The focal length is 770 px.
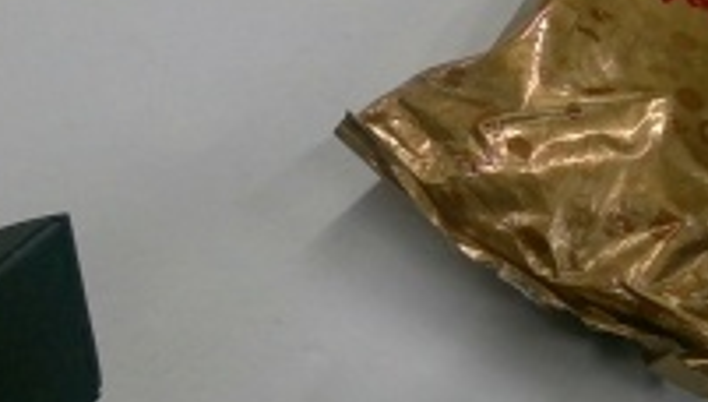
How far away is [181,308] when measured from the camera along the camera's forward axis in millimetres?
155

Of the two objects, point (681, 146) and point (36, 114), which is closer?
point (681, 146)

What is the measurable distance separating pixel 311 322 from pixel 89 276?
0.150 feet

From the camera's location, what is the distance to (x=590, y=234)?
0.149 metres

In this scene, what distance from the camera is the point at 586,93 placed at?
0.538 feet

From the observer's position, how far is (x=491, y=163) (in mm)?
155

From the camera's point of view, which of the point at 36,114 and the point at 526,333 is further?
the point at 36,114

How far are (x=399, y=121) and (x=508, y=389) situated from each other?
0.194 ft

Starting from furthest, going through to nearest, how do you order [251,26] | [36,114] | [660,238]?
1. [251,26]
2. [36,114]
3. [660,238]

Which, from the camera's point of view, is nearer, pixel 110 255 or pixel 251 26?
pixel 110 255

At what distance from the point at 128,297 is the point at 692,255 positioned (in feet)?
0.371

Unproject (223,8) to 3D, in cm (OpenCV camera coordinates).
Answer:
(-3.5, -5.2, 21.6)

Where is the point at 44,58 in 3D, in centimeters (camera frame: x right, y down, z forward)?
(-7.6, -3.5, 19.8)

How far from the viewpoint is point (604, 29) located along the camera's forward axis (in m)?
0.173

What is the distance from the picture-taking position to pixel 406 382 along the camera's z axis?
14.8 cm

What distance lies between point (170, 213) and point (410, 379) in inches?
2.51

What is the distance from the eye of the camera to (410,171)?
6.12 inches

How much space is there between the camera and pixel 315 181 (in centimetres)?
17.9

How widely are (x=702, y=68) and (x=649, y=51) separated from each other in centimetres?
1.3

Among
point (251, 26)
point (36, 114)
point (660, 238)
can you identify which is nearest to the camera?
point (660, 238)

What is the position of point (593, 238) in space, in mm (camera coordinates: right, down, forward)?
(48, 7, 148)

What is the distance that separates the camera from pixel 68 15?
209mm

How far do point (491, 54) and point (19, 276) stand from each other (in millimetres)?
121
